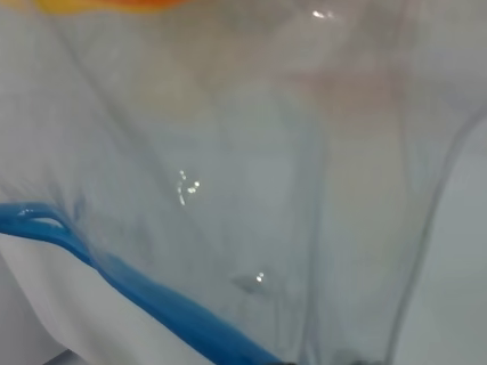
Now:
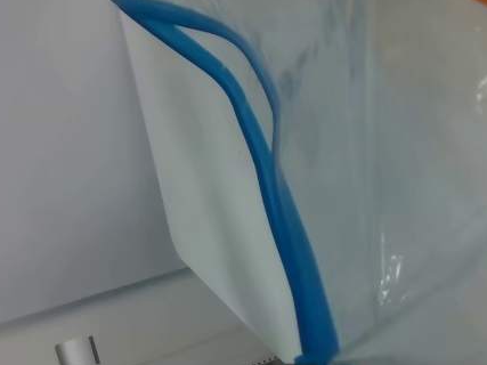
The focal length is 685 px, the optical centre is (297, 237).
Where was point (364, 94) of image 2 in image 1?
[133, 155]
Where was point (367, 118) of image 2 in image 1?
[143, 175]
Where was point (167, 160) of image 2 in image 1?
[13, 252]
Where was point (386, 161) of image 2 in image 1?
[169, 210]
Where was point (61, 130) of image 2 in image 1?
out of view
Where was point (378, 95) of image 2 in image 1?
[143, 154]
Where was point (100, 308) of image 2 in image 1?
out of view
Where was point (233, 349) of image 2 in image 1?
out of view
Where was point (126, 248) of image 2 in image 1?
[0, 348]
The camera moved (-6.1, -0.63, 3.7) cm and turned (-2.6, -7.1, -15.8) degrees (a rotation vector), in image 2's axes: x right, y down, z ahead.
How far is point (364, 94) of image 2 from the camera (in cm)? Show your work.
Same point in image 1: (133, 155)
Lens distortion: small
Corrected for the turn = (133, 155) rotated by (2.6, 7.1, 15.8) degrees = (251, 96)
Shift in x = 251 − 364 = -113 px
Pixels from centre = 251 − 297 = -46 px
Depth = (focal length × move right − pixels from centre × move ahead) / shift = (685 × (-6.1) − (-46) × 3.7) / (-113) = (-4178.5 − (-170.2)) / (-113) = -4008.3 / (-113) = 35.5 cm
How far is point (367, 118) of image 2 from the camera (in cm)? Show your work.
Same point in image 1: (143, 175)
Lens distortion: small
Corrected for the turn = (143, 175) rotated by (2.6, 7.1, 15.8) degrees = (255, 118)
Shift in x = 255 − 367 = -112 px
Pixels from centre = 255 − 297 = -42 px
Depth = (focal length × move right − pixels from centre × move ahead) / shift = (685 × (-6.1) − (-42) × 3.7) / (-112) = (-4178.5 − (-155.4)) / (-112) = -4023.1 / (-112) = 35.9 cm
